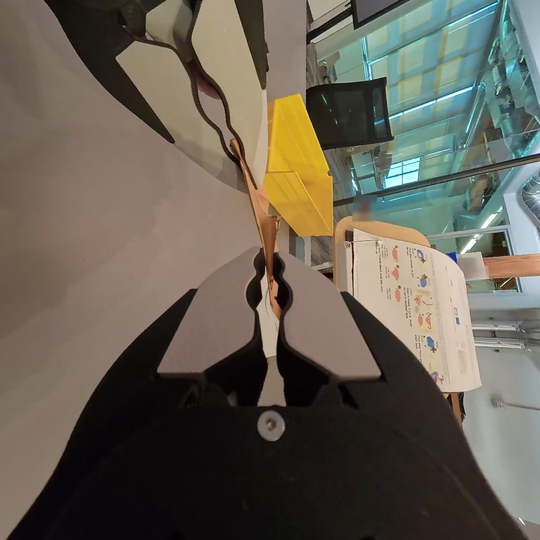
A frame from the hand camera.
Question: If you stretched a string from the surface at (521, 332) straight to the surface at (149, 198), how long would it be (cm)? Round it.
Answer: 493 cm

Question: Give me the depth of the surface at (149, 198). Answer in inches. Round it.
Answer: 11 in

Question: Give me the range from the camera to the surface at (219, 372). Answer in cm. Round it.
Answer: 6 cm

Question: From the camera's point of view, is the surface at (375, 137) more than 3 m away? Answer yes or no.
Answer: no

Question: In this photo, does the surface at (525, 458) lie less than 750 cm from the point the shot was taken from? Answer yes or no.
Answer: yes

